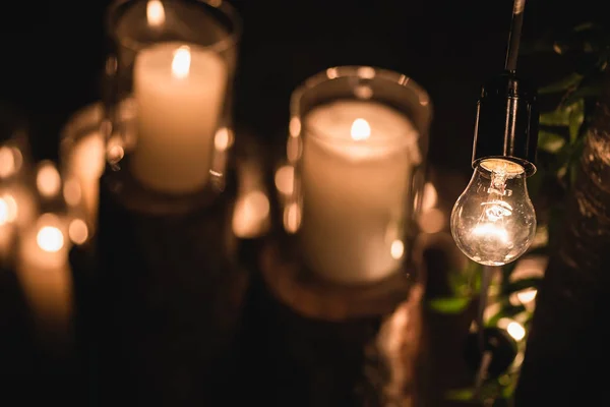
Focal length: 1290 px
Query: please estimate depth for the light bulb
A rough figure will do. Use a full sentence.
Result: The z-distance from the camera to the light bulb is 91 centimeters.
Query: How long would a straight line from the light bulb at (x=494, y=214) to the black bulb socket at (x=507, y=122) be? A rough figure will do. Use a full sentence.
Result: The 3D distance between the light bulb at (x=494, y=214) and the black bulb socket at (x=507, y=122) comes to 8 centimeters.
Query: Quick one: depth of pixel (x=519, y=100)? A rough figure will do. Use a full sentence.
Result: The camera sees pixel (x=519, y=100) at a depth of 86 centimeters.
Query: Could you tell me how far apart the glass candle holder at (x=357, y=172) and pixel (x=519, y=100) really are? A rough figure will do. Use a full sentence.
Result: The actual distance between the glass candle holder at (x=357, y=172) and pixel (x=519, y=100) is close to 27 centimeters.
